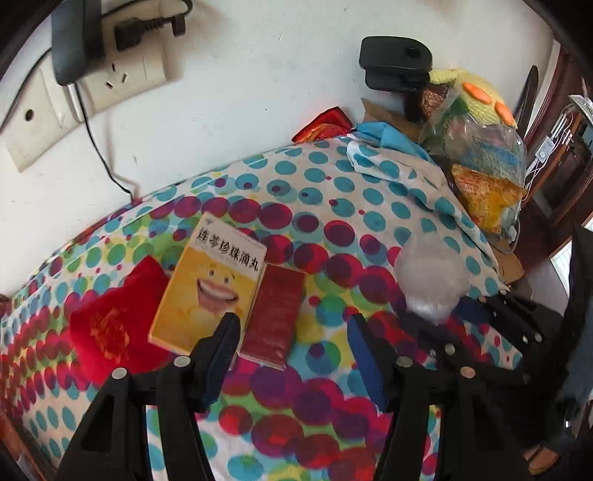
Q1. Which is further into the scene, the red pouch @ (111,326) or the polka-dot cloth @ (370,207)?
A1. The polka-dot cloth is farther.

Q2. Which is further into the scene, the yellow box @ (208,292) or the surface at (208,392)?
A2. The yellow box @ (208,292) is farther.

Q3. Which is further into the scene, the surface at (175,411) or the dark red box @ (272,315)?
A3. The dark red box @ (272,315) is farther.

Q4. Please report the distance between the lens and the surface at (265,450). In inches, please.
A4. It's roughly 4.3in from the lens.

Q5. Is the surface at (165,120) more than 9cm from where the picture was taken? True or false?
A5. True.

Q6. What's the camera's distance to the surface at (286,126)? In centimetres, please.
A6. 24.2cm from the camera.

